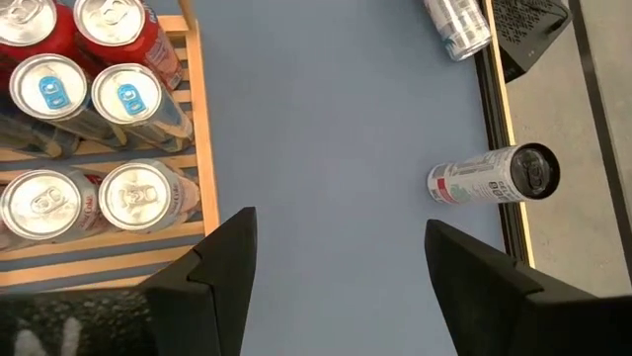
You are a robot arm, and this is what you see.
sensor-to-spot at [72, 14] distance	279mm
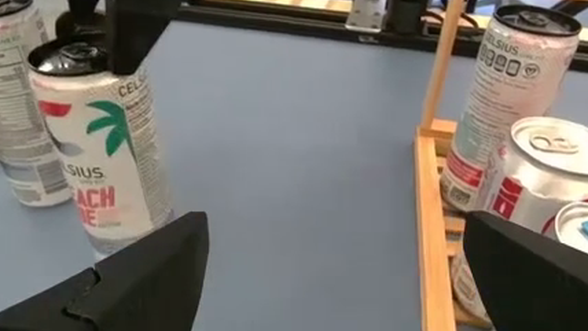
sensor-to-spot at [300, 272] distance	325mm
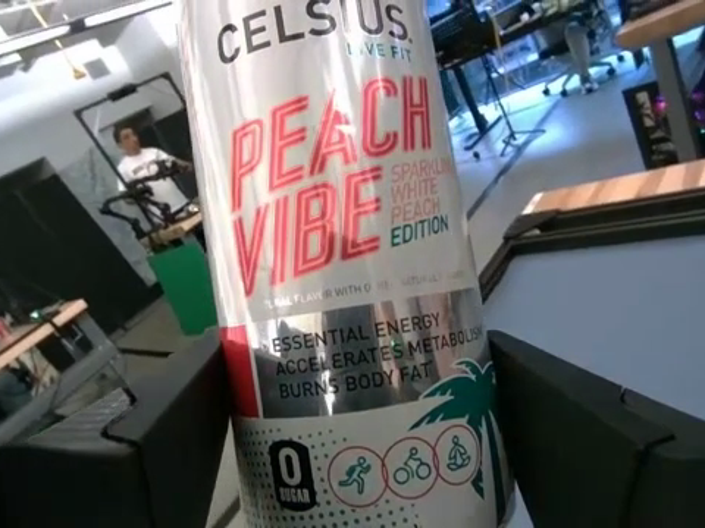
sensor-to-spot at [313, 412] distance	79mm
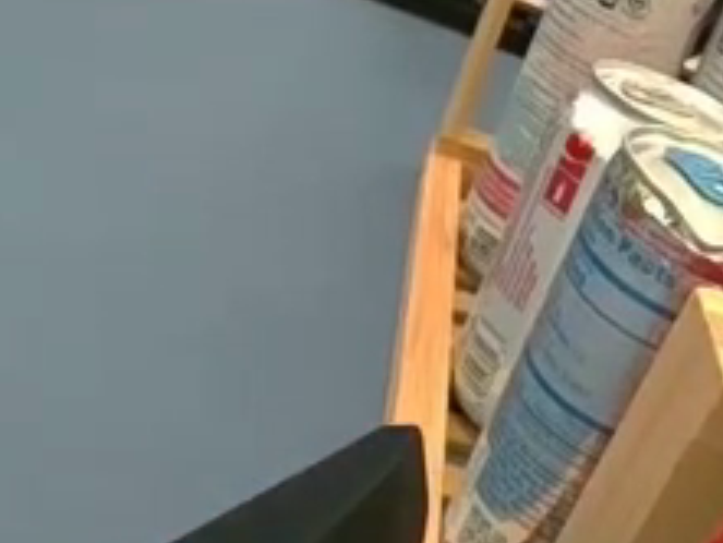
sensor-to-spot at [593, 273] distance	247mm
